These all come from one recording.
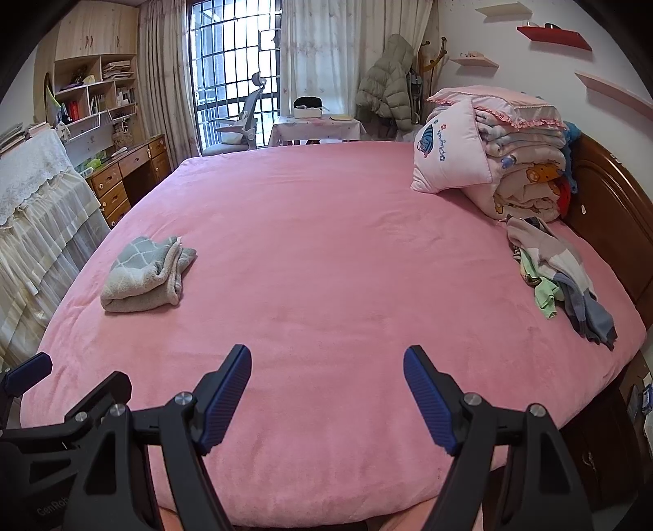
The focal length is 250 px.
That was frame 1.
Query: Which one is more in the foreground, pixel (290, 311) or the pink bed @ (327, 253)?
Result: pixel (290, 311)
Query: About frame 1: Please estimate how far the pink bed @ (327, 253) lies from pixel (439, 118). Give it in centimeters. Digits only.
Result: 74.7
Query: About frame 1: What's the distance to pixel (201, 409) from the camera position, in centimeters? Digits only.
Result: 7.5
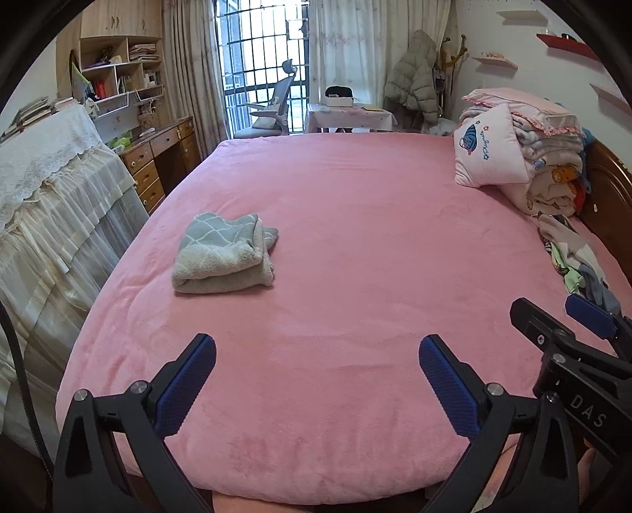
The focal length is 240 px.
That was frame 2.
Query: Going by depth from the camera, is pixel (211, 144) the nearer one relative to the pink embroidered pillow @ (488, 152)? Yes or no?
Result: no
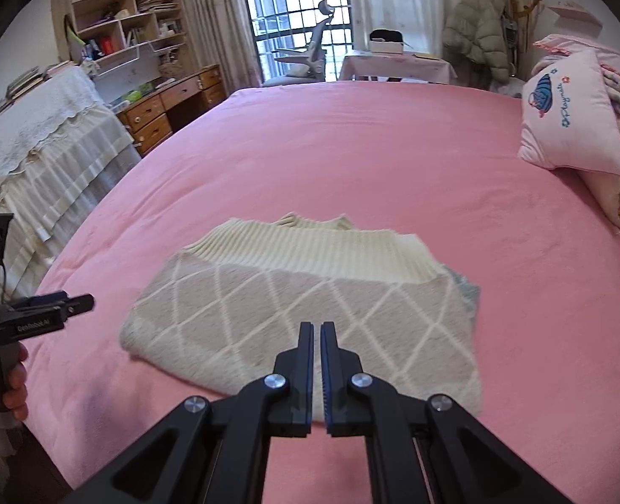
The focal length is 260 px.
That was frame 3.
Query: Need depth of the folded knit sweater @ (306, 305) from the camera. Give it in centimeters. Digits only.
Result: 29.4
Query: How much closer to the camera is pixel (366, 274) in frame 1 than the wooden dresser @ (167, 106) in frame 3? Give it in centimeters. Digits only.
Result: 82.1
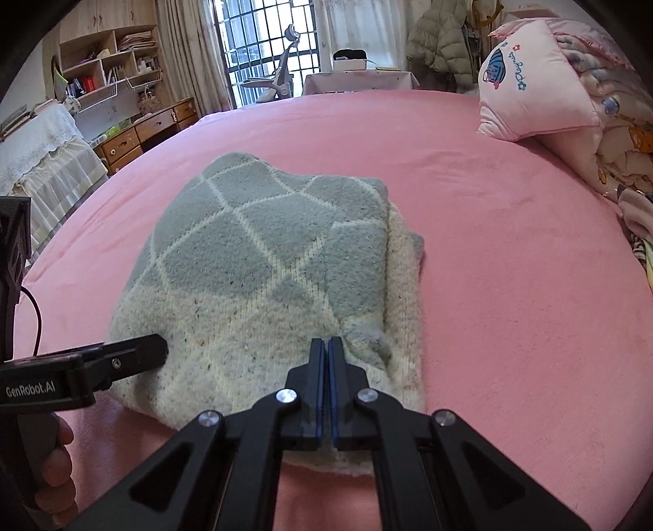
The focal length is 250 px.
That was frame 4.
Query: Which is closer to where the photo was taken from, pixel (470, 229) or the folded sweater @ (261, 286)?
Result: folded sweater @ (261, 286)
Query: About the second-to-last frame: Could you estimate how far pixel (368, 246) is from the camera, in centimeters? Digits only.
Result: 35.9
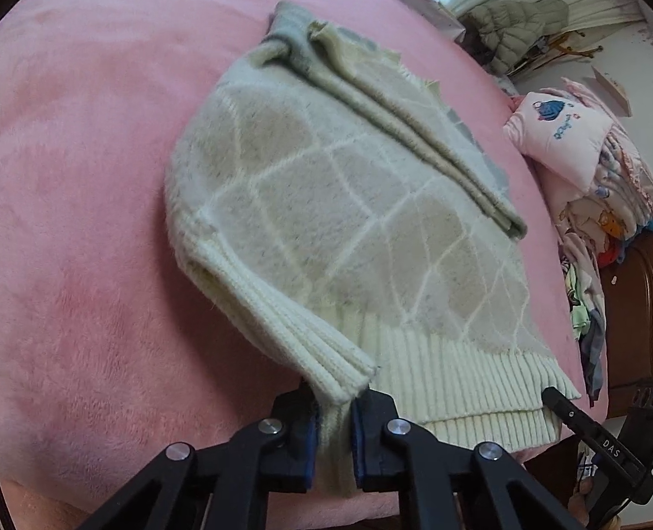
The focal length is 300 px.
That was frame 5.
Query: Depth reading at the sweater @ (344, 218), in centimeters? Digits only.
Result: 17.3
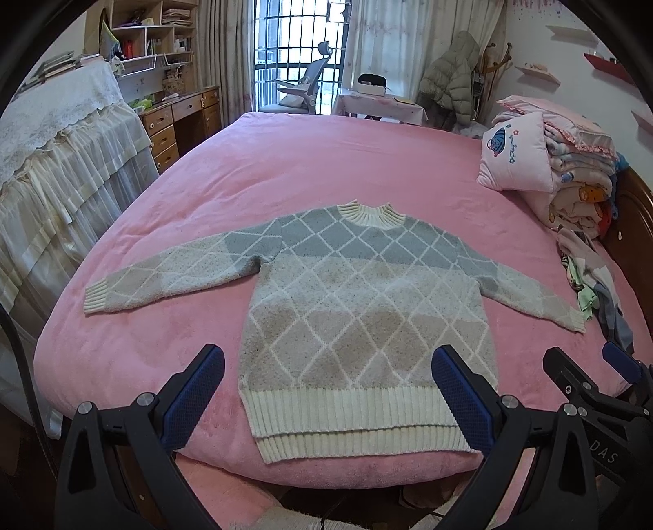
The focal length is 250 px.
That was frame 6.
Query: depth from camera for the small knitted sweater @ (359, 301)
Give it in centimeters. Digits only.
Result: 41.3
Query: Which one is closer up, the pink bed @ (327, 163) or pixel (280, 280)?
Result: pixel (280, 280)
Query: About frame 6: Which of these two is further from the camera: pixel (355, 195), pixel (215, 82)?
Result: pixel (215, 82)
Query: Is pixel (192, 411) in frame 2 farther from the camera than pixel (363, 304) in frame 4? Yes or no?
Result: yes
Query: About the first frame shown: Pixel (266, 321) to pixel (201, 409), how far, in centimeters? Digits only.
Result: 37.9
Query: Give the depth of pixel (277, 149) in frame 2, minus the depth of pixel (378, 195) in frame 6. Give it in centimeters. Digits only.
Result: 50.2
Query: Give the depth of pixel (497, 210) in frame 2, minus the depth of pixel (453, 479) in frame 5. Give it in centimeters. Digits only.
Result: 68.3
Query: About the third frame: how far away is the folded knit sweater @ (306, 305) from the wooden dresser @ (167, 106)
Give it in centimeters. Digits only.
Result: 180.5
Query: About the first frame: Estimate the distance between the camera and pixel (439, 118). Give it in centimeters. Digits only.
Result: 76.9
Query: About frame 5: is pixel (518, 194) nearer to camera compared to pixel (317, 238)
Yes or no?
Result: no
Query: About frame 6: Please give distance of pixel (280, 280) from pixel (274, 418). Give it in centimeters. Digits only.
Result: 23.2
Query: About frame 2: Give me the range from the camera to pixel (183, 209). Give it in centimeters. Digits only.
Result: 74.0
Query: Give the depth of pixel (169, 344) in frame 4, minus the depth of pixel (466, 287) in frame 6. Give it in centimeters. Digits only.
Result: -32.2
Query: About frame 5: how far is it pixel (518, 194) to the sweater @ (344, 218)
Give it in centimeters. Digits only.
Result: 63.2
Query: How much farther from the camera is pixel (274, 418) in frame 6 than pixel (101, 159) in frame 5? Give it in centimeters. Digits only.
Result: 16.6
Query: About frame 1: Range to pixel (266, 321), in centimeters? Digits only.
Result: 44.8
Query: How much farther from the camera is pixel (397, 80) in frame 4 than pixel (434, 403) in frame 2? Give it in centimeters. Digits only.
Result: 79.9
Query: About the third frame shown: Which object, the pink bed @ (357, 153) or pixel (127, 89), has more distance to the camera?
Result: pixel (127, 89)
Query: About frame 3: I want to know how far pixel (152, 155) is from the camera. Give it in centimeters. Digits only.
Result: 74.2
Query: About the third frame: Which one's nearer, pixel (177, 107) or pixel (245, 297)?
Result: pixel (245, 297)
